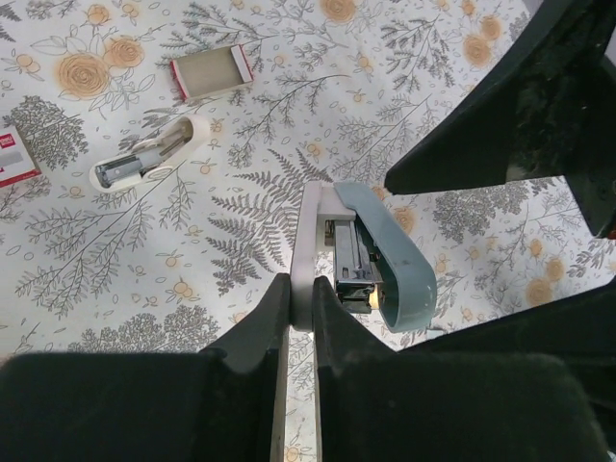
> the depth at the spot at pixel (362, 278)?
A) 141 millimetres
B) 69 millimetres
A) 141 millimetres
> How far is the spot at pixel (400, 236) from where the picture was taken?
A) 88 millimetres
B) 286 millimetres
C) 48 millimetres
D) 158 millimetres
D) 158 millimetres
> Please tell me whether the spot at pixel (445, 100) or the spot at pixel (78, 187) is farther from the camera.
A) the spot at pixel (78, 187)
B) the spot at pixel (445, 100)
B) the spot at pixel (445, 100)
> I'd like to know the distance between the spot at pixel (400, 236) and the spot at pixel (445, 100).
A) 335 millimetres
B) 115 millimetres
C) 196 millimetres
A) 335 millimetres
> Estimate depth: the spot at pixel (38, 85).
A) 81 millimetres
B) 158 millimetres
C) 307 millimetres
C) 307 millimetres
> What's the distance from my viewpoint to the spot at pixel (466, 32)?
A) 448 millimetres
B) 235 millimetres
A) 448 millimetres
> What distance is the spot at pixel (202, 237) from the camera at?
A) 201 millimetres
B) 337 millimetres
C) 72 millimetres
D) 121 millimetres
B) 337 millimetres
